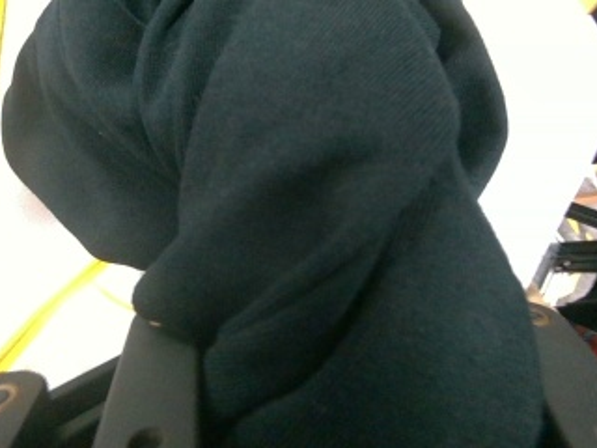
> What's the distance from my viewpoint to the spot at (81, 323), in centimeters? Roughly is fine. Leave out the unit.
15
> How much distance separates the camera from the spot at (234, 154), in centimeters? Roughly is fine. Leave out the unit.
6
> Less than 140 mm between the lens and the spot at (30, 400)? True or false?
True.
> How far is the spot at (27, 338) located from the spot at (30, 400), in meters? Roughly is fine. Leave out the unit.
0.10
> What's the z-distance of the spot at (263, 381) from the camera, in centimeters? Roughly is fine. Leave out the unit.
7
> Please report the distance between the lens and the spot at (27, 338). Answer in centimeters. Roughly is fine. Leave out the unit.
14
